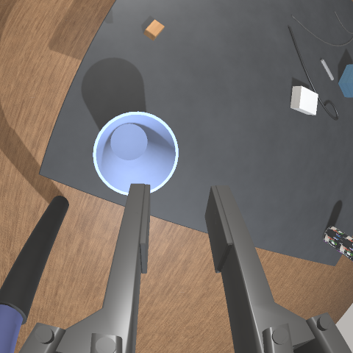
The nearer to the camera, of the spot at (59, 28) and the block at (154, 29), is the block at (154, 29).
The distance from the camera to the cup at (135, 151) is 33.0 cm.
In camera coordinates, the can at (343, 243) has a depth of 46.8 cm.
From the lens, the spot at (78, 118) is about 29.6 cm away.
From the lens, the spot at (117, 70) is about 29.2 cm away.
